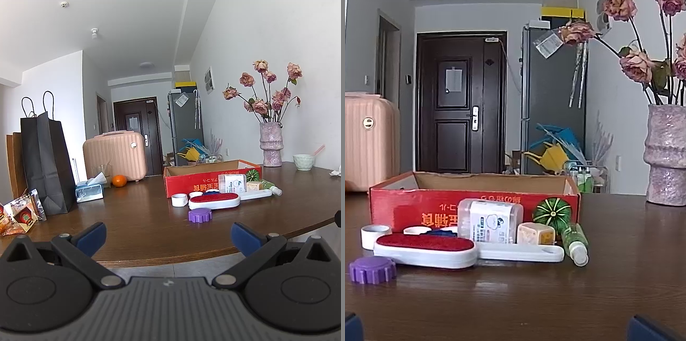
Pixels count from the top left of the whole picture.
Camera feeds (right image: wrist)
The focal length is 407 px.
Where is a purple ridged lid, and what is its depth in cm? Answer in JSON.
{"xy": [371, 270], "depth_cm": 42.7}
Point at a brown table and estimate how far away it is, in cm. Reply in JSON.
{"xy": [550, 301], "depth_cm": 39.7}
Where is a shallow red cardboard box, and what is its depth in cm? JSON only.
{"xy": [413, 206], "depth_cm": 60.2}
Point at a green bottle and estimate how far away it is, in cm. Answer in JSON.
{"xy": [575, 243], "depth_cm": 50.2}
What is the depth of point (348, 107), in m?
0.901
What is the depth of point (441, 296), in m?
0.404
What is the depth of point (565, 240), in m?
0.532
